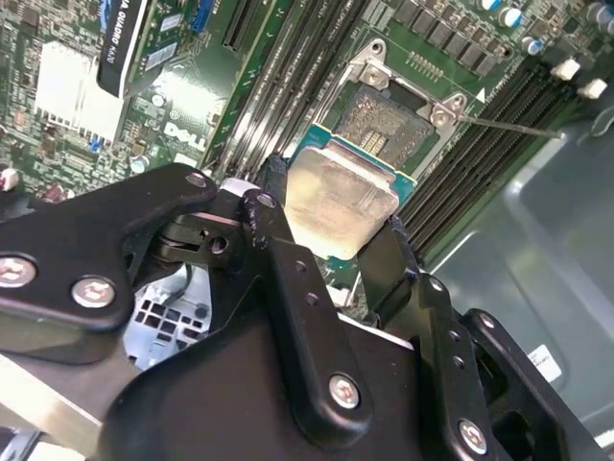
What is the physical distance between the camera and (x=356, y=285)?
29.5 centimetres

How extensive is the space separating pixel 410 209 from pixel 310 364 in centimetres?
20.6

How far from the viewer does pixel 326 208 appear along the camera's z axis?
0.145 metres

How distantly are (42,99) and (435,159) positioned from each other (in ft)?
0.753

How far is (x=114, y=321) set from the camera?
0.058m

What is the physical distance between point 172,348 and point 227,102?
202 millimetres

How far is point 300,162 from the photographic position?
0.441 feet

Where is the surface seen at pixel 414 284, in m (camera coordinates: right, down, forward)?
(0.034, 0.017, 0.118)

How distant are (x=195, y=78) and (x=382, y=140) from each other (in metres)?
0.112

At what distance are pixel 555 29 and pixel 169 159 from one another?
22.7cm

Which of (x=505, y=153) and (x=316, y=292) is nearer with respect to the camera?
(x=316, y=292)

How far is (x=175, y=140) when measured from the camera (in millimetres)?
231

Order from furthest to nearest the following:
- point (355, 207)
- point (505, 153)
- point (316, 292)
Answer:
point (505, 153), point (355, 207), point (316, 292)

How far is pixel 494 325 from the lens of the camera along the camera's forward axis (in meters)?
0.111

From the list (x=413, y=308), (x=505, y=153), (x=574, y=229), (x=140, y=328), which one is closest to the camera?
(x=413, y=308)

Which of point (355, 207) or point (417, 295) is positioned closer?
point (417, 295)

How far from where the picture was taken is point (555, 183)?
8.47 inches

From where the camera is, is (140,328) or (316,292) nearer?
(316,292)

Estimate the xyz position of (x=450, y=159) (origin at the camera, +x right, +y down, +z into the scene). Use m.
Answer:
(0.089, -0.042, 0.232)

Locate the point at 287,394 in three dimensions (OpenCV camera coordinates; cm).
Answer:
(-0.3, 2.8, 6.4)

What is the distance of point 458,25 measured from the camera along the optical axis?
191 millimetres

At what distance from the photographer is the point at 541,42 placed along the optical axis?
0.195 m

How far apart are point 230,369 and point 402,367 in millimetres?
41
